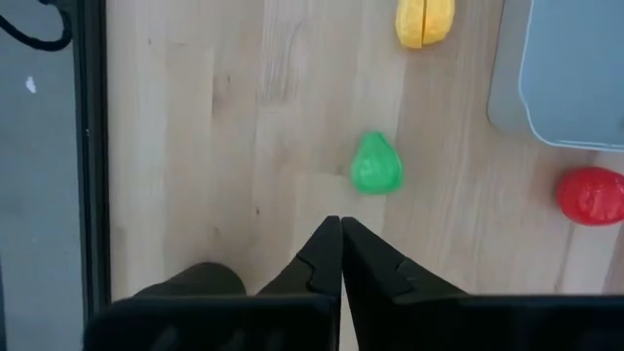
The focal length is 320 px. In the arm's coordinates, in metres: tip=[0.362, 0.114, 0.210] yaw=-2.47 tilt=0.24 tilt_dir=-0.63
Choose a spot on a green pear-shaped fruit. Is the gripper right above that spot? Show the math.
Green pear-shaped fruit: at (375, 165)
Going straight down, the gripper lands at: (339, 172)
Gap right in the picture ≈ 0.032 m
Gap up in the picture ≈ 0.012 m
Picture right, in the arm's axes = (cos(yaw), sin(yaw)) = (cos(-2.47), sin(-2.47)) = (-0.783, -0.622)
Picture up, in the arm's axes = (-sin(yaw), cos(yaw)) = (0.622, -0.783)
Move = gap right × picture right + gap up × picture up = 0.032 × (-0.783, -0.622) + 0.012 × (0.622, -0.783) = (-0.018, -0.029) m
Goal = tip + move = (0.362, 0.114) + (-0.018, -0.029) = (0.344, 0.085) m
Length of the move = √((-0.018)² + (-0.029)²) = 0.034 m
Lined up (within 0.02 m)? 0.034 ≥ 0.02, so no
